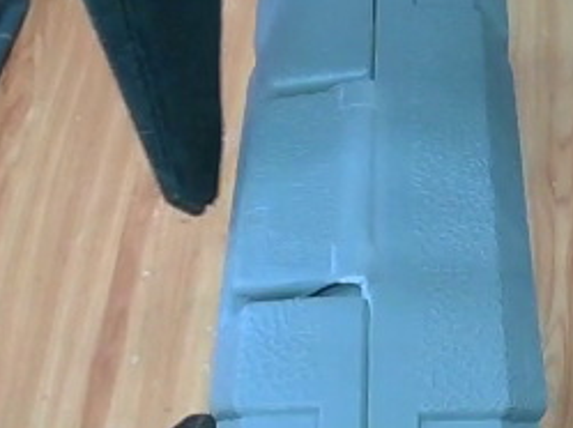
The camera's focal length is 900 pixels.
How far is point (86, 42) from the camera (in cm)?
46.1
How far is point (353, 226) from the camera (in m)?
0.130
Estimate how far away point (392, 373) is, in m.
0.117
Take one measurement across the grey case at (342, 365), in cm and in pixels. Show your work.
Actual size ≈ 4.4 cm
Endpoints: (214, 363), (540, 369)
Apparent size = sqrt((540 - 214)^2 + (369 - 363)^2) = 326 px
